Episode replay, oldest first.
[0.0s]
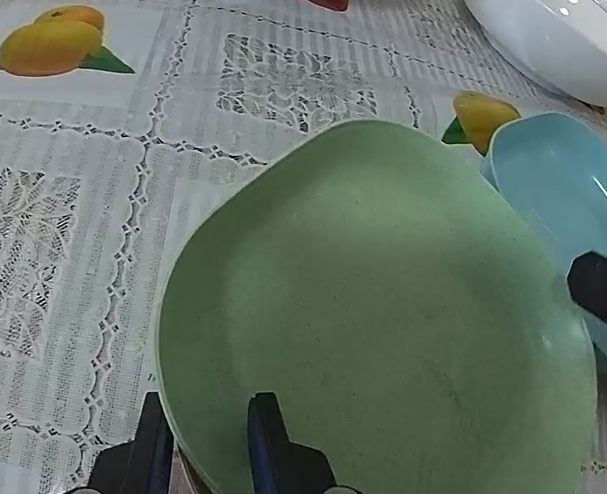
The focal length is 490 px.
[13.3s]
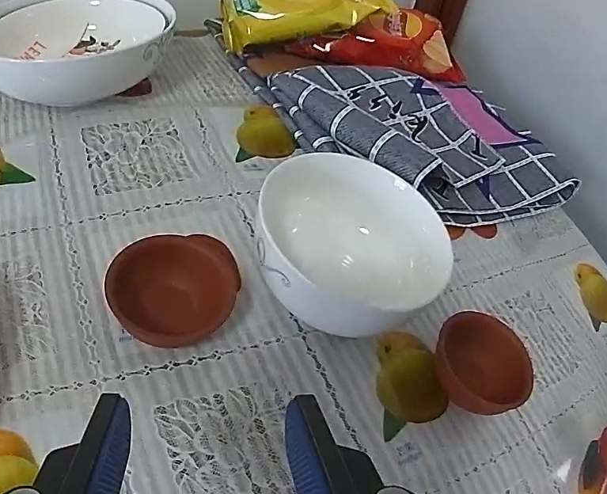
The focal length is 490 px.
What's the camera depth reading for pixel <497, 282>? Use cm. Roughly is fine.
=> 37 centimetres.
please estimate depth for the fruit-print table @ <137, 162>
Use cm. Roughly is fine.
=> 36 centimetres.
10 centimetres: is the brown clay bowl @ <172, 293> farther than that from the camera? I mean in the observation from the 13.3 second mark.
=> Yes.
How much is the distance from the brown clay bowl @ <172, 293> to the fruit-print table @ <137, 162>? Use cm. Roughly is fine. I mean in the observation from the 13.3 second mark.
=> 13 centimetres.
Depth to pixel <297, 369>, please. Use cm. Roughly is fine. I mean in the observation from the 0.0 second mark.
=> 14 centimetres.
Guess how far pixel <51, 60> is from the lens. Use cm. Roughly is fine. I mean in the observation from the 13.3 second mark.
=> 31 centimetres.
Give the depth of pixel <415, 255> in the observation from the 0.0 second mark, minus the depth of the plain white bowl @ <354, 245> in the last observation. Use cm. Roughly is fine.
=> -16 centimetres.
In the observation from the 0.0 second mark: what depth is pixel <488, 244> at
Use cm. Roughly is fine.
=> 17 centimetres.
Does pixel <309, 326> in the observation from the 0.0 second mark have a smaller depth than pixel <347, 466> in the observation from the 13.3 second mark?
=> No.
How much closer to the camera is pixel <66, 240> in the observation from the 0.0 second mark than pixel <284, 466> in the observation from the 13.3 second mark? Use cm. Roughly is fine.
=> 7 centimetres.
